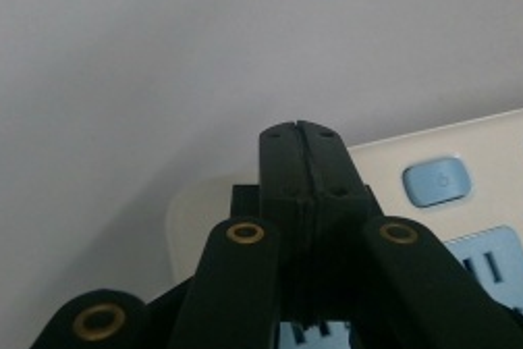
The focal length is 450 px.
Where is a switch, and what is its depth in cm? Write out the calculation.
Position in the image: (436, 181)
Edges: (431, 161), (442, 203)
Size in the image = √((442 - 431)² + (203 - 161)²) = 43 px
True size ≈ 1.2 cm
Depth = focal length · true size / size in the image = 450 · 1.2 / 43 = 12.6 cm
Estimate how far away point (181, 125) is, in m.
0.15
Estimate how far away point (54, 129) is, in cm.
14.8
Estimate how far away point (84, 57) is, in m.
0.16
